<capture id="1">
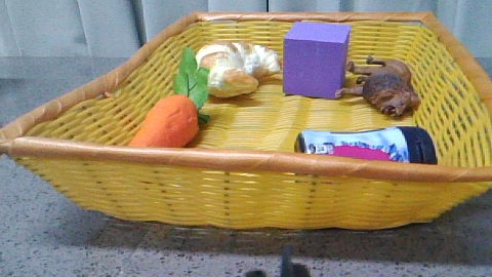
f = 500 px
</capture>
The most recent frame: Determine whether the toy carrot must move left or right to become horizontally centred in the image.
Right

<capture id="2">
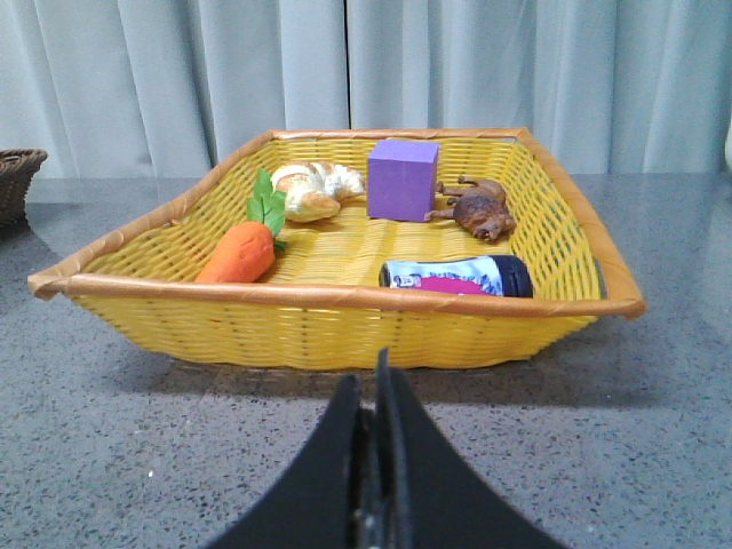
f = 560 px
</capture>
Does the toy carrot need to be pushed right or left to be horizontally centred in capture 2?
Right

